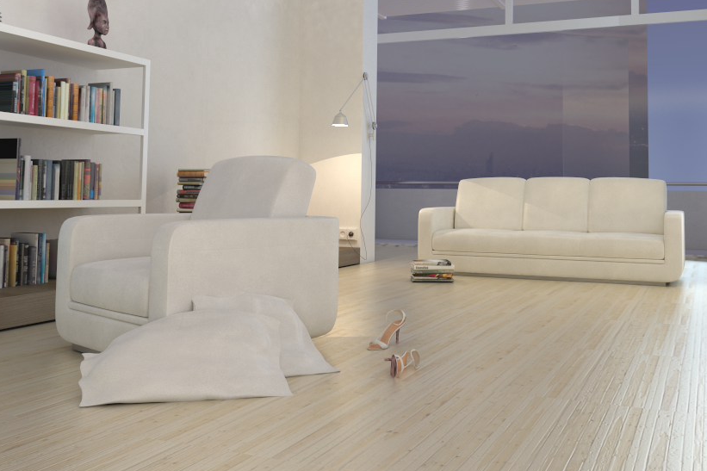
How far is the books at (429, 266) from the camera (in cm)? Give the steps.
Edges: (411, 266), (453, 266)
Physical size ≈ 34.0 cm
Size in pixels = 453 - 411 = 42 px
Focal length ≈ 760 px
Distance from the camera = focal length × physical size / size in pixels = 760 × 34.0 / 42 = 615.2 cm
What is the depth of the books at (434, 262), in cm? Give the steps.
Edges: (412, 262), (450, 262)
Physical size ≈ 30.9 cm
Size in pixels = 450 - 412 = 38 px
Distance from the camera = focal length × physical size / size in pixels = 760 × 30.9 / 38 = 618.0 cm
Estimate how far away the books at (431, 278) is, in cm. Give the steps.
Edges: (410, 278), (453, 278)
Physical size ≈ 33.9 cm
Size in pixels = 453 - 410 = 43 px
Distance from the camera = focal length × physical size / size in pixels = 760 × 33.9 / 43 = 599.2 cm
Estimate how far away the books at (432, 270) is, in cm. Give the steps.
Edges: (410, 270), (453, 270)
Physical size ≈ 34.2 cm
Size in pixels = 453 - 410 = 43 px
Distance from the camera = focal length × physical size / size in pixels = 760 × 34.2 / 43 = 604.5 cm
